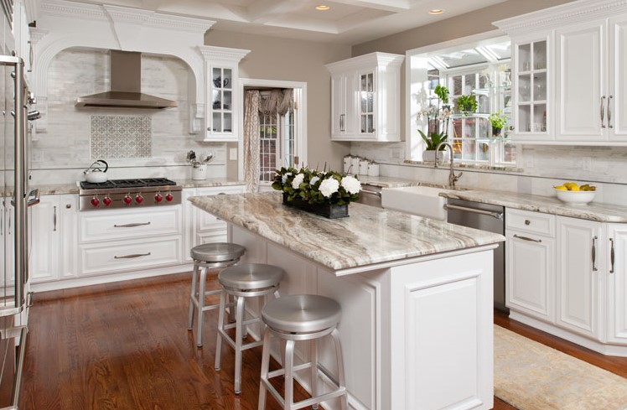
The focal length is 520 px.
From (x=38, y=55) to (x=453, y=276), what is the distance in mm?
4304

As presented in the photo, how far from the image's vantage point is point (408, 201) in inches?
193

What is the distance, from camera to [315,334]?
2.27 meters

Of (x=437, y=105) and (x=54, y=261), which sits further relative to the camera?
(x=437, y=105)

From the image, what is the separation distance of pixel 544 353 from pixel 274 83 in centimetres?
426

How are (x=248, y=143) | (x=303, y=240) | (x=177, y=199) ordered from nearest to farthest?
(x=303, y=240) → (x=177, y=199) → (x=248, y=143)

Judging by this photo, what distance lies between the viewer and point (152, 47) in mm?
5277

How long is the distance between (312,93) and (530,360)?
4293 millimetres

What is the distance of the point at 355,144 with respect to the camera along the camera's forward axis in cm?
682

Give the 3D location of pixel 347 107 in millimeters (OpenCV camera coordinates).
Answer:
(413, -1182, 6312)

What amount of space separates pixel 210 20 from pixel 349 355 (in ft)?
13.5

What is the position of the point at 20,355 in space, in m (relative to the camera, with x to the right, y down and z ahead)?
(-1.13, 0.58, 2.01)

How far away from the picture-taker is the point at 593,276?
10.8 ft

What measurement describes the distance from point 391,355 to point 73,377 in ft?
6.43

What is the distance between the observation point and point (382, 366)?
221 cm

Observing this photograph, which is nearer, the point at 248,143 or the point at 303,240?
the point at 303,240

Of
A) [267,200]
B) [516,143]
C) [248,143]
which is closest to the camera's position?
[267,200]

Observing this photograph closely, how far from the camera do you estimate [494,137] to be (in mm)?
5141

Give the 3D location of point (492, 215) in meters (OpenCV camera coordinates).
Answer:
(1.37, 0.08, 3.98)

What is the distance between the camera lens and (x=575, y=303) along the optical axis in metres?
3.42

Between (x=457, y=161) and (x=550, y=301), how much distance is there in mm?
2279

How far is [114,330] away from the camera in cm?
377

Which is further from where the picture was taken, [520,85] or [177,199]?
[177,199]
